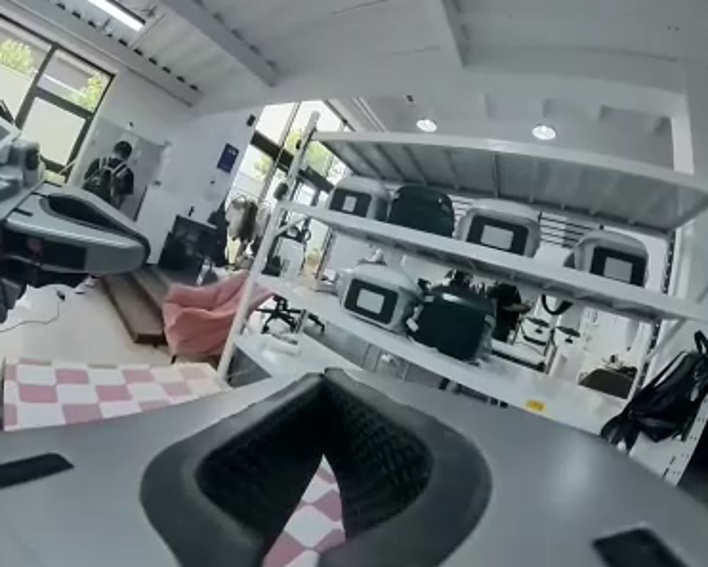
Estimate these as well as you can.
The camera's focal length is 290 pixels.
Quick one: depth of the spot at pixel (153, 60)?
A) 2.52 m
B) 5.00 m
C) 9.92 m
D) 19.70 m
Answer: A)
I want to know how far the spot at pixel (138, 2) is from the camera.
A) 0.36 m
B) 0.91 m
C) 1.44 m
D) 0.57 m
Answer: C)
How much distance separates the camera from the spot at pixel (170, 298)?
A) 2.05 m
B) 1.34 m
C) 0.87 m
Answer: A)
